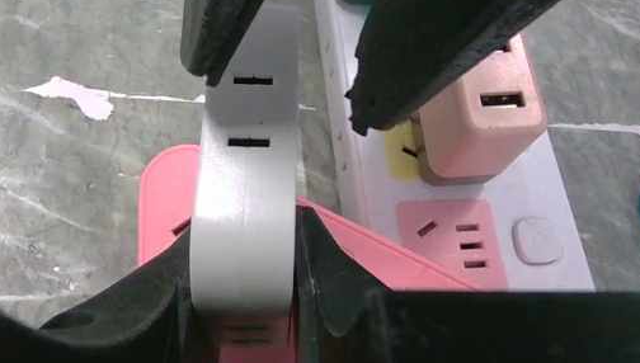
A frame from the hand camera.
Which has the larger distance to the camera, the surface at (338, 249) or the surface at (172, 169)?

the surface at (172, 169)

How far away does the surface at (126, 191) sit from the point where this was shot? Round it.

about 20 cm

Distance from camera: which is greater, the surface at (147, 108) or the surface at (639, 160)?

the surface at (639, 160)

Of the two, the surface at (0, 198) and the surface at (508, 33), which is closest to the camera?

the surface at (508, 33)

How long would a straight line from the surface at (147, 108) to the surface at (338, 249) be? Round it.

about 13 cm

